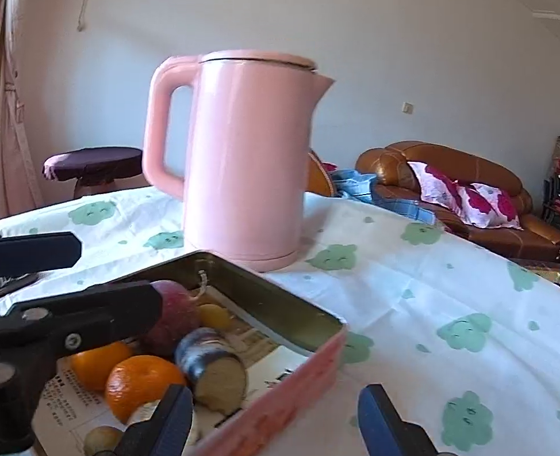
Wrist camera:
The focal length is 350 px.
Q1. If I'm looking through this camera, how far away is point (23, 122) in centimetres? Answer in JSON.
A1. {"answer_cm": 176.2}

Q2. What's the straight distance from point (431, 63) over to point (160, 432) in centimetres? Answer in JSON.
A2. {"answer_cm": 327.8}

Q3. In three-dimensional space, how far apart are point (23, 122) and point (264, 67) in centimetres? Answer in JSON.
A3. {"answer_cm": 224.2}

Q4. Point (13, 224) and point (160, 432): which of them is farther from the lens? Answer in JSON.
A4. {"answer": "point (13, 224)"}

